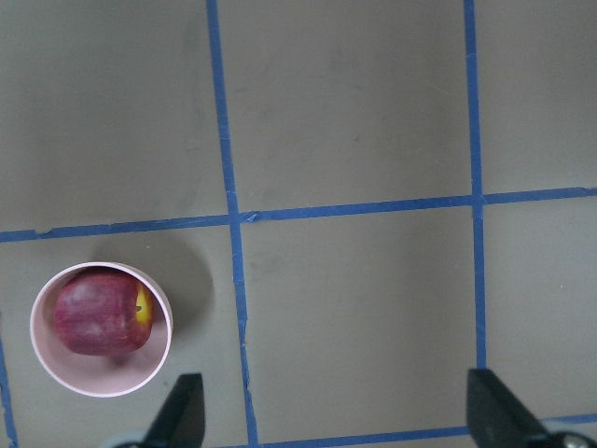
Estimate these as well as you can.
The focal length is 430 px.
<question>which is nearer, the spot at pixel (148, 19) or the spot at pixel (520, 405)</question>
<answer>The spot at pixel (520, 405)</answer>
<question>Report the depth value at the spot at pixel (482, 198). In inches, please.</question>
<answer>Approx. 16.2 inches</answer>
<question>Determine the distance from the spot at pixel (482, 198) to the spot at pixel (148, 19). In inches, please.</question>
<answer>Approx. 13.7 inches</answer>
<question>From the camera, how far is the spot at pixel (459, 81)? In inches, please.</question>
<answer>Approx. 15.7 inches</answer>
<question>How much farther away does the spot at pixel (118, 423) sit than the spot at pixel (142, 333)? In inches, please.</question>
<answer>Approx. 2.4 inches</answer>
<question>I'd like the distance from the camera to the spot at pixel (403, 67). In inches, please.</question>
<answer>Approx. 15.6 inches</answer>
